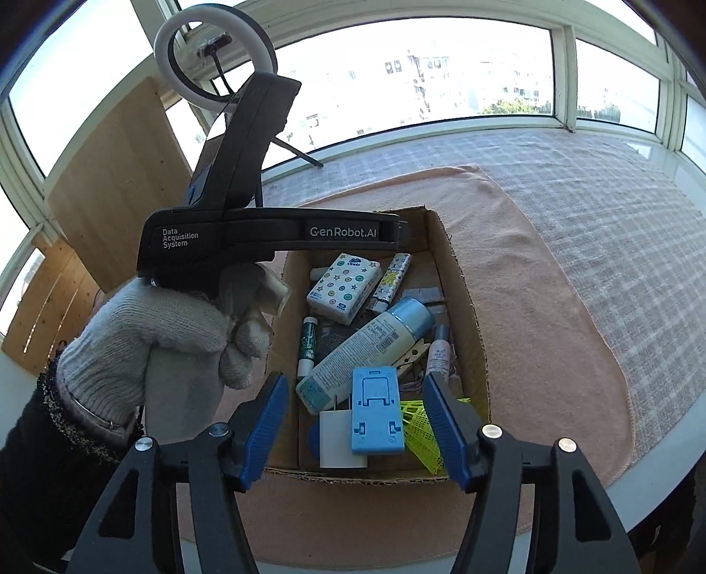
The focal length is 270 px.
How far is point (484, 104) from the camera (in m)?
0.489
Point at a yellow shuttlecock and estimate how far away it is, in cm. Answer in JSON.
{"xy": [420, 439], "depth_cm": 16.8}
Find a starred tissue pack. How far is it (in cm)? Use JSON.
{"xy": [347, 284], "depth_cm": 28.4}
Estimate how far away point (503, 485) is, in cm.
4.9
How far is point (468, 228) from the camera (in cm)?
33.2
